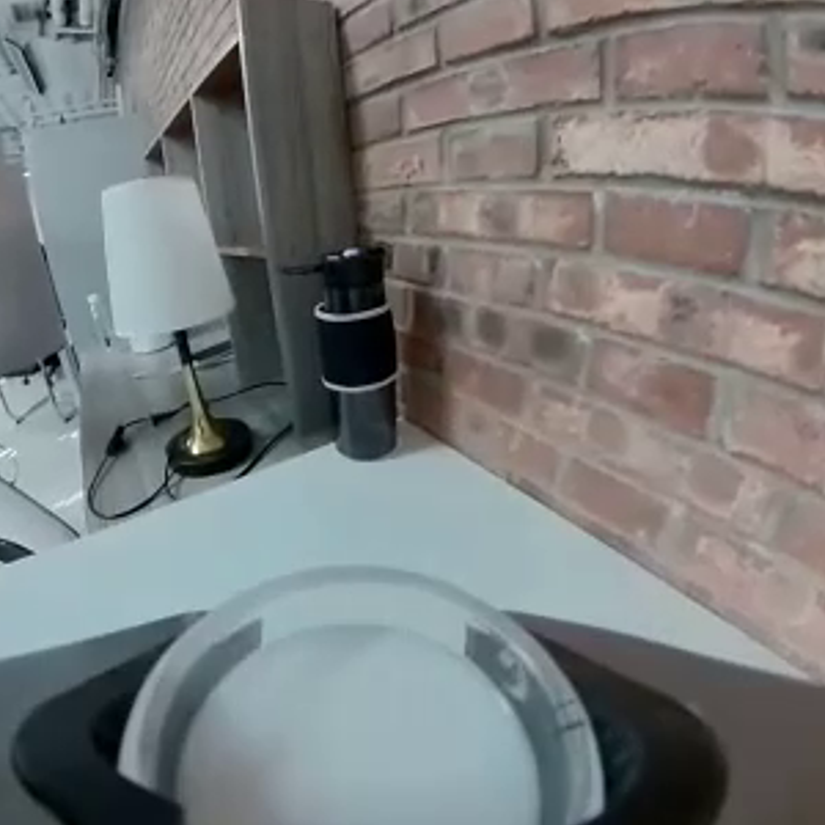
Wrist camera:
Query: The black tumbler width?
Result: 8.0 centimeters
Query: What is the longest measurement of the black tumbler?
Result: 24.8 centimeters
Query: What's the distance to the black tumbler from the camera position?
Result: 43.4 centimeters
